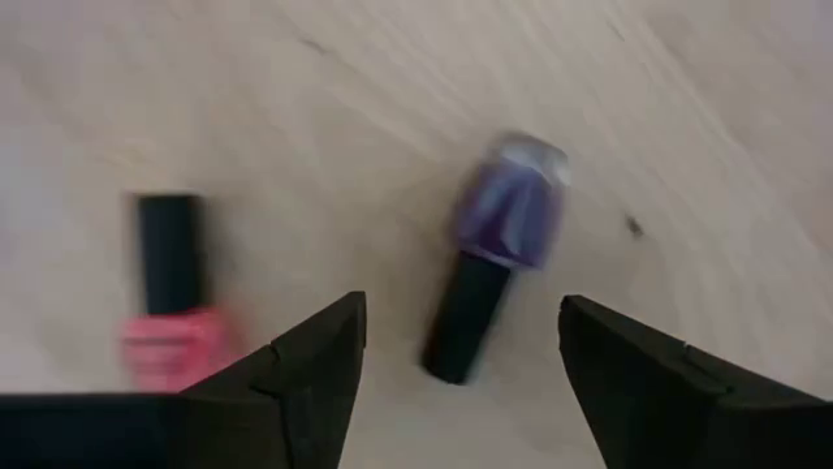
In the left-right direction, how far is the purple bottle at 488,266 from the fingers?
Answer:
Right: 0.7 centimetres.
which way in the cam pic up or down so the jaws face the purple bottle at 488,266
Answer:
Up.
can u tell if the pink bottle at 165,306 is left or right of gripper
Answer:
Left.
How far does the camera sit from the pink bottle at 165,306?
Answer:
10.5 centimetres.
